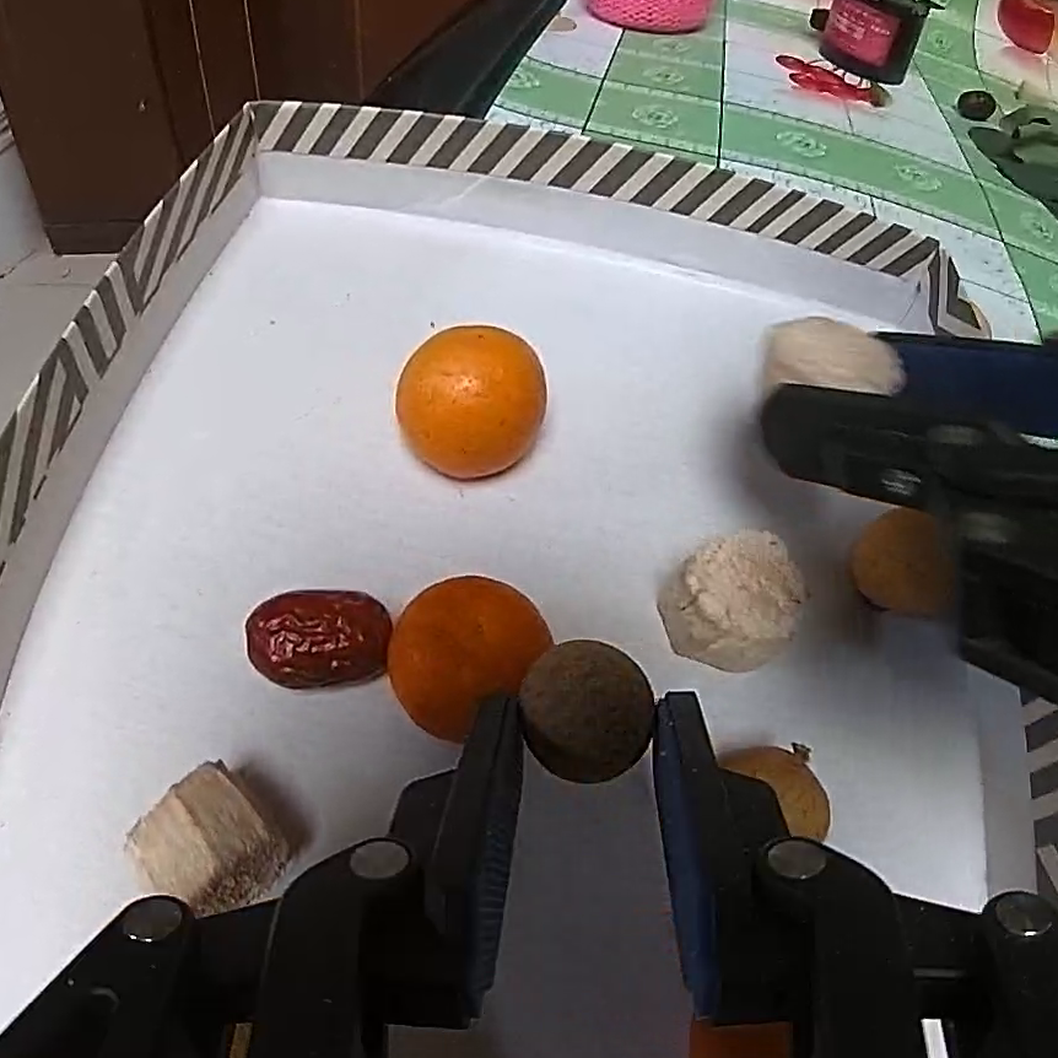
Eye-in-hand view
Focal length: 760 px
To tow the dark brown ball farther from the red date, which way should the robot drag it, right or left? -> Right.
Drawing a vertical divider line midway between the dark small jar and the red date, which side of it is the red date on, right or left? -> Left.
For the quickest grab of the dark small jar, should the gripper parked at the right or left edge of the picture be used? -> Right.
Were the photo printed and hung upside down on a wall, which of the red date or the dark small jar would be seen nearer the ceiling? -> The red date.
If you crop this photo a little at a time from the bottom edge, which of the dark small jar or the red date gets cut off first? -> The red date.
